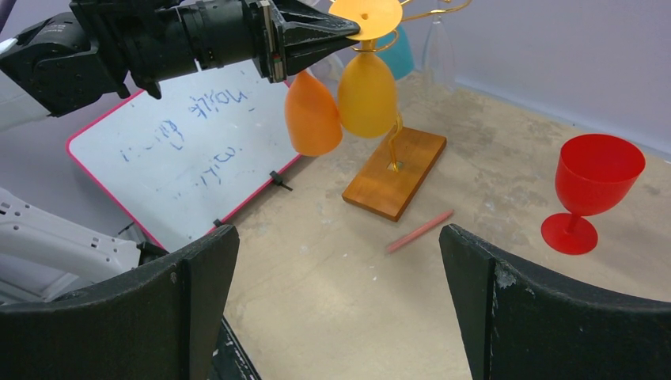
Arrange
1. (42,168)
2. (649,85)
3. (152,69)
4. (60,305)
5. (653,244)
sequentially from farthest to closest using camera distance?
(42,168) > (649,85) > (653,244) > (152,69) > (60,305)

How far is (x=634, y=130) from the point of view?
1.957 feet

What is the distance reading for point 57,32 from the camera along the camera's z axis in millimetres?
277

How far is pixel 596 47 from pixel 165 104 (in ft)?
2.546

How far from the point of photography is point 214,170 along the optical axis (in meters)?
0.698

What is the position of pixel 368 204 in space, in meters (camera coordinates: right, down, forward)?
(0.049, 0.017, 0.638)

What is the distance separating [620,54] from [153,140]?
2.710 ft

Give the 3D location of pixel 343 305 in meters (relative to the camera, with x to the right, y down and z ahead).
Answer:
(0.003, 0.176, 0.553)

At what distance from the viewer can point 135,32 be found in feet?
0.938

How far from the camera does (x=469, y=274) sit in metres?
0.118

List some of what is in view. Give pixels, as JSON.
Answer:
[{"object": "yellow wine glass", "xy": [367, 93]}]

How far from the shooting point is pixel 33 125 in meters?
0.606

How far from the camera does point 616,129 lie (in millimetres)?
618

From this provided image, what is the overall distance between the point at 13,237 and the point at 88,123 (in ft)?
1.081

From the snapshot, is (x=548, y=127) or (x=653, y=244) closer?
(x=653, y=244)

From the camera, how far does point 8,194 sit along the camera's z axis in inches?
16.15

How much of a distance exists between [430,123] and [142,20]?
23.49 inches

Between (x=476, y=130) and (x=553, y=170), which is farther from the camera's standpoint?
(x=476, y=130)
